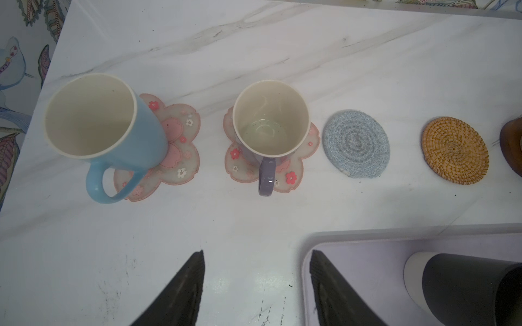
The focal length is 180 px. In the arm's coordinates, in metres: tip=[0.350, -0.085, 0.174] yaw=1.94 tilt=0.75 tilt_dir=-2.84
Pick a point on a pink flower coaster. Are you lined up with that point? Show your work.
Pink flower coaster: at (180, 158)
Going straight down, the gripper lands at: (251, 232)
Error right in the picture ≈ -0.106 m
Error up in the picture ≈ 0.098 m
Picture right, in the arm's axes = (cos(yaw), sin(yaw)) = (cos(1.94), sin(1.94)) = (-0.361, 0.933)
Picture up, in the arm's axes = (-sin(yaw), cos(yaw)) = (-0.933, -0.361)
Move = error right · picture right + error up · picture up = -0.106 · (-0.361, 0.933) + 0.098 · (-0.933, -0.361) = (-0.053, -0.134) m
Target = tip + move = (0.350, -0.085) + (-0.053, -0.134) = (0.297, -0.219) m
Distance to move = √((-0.053)² + (-0.134)²) = 0.144 m
Lined up (within 0.02 m)? 0.144 ≥ 0.02, so no
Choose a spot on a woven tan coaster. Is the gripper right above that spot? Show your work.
Woven tan coaster: at (454, 151)
Going straight down, the gripper lands at: (251, 232)
Error right in the picture ≈ 0.329 m
Error up in the picture ≈ 0.115 m
Picture right, in the arm's axes = (cos(yaw), sin(yaw)) = (cos(1.94), sin(1.94)) = (-0.361, 0.933)
Picture up, in the arm's axes = (-sin(yaw), cos(yaw)) = (-0.933, -0.361)
Move = error right · picture right + error up · picture up = 0.329 · (-0.361, 0.933) + 0.115 · (-0.933, -0.361) = (-0.226, 0.265) m
Target = tip + move = (0.350, -0.085) + (-0.226, 0.265) = (0.124, 0.180) m
Distance to move = √((-0.226)² + 0.265²) = 0.348 m
Lined up (within 0.02 m)? 0.348 ≥ 0.02, so no
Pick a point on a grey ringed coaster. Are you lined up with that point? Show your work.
Grey ringed coaster: at (356, 144)
Going straight down, the gripper lands at: (251, 232)
Error right in the picture ≈ 0.164 m
Error up in the picture ≈ 0.123 m
Picture right, in the arm's axes = (cos(yaw), sin(yaw)) = (cos(1.94), sin(1.94)) = (-0.361, 0.933)
Picture up, in the arm's axes = (-sin(yaw), cos(yaw)) = (-0.933, -0.361)
Move = error right · picture right + error up · picture up = 0.164 · (-0.361, 0.933) + 0.123 · (-0.933, -0.361) = (-0.174, 0.109) m
Target = tip + move = (0.350, -0.085) + (-0.174, 0.109) = (0.176, 0.024) m
Distance to move = √((-0.174)² + 0.109²) = 0.205 m
Lined up (within 0.02 m)? 0.205 ≥ 0.02, so no
